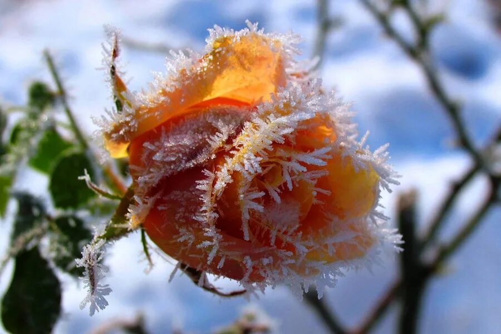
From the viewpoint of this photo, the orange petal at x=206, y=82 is 145 millimeters away.
